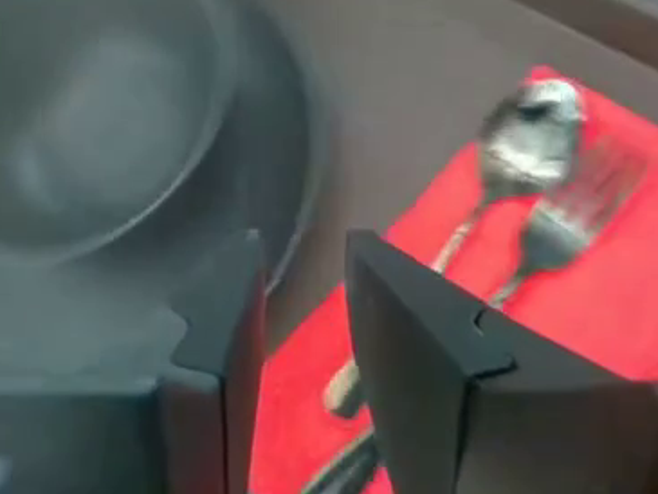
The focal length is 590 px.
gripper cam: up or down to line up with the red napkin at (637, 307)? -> Down.
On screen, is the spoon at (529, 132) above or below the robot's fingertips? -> Above.
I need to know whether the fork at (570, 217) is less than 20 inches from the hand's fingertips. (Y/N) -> Y.
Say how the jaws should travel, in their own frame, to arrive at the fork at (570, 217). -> Right 5 inches, then down 2 inches, then forward 5 inches.
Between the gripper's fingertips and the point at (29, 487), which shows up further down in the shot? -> The point at (29, 487).
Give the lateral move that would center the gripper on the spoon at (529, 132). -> Right 5 inches.
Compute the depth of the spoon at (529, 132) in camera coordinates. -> 10 inches.
